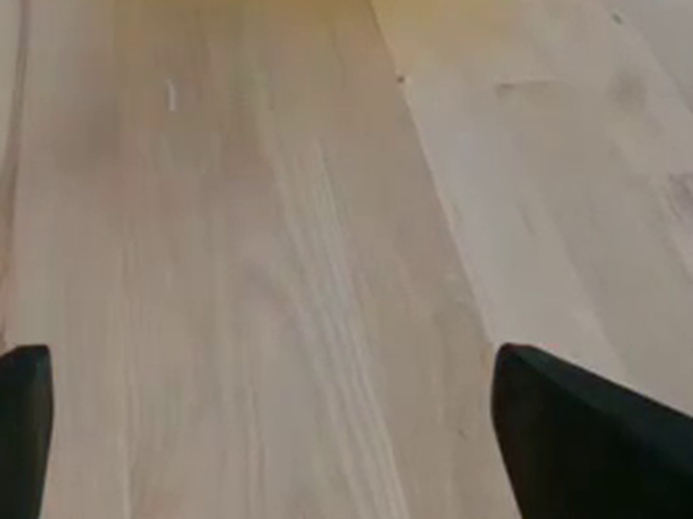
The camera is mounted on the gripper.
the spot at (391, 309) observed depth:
34.8 centimeters
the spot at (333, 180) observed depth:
38.8 centimeters
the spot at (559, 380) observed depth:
9.8 centimeters
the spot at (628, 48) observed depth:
47.8 centimeters
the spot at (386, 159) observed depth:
40.1 centimeters
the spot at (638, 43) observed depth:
48.2 centimeters
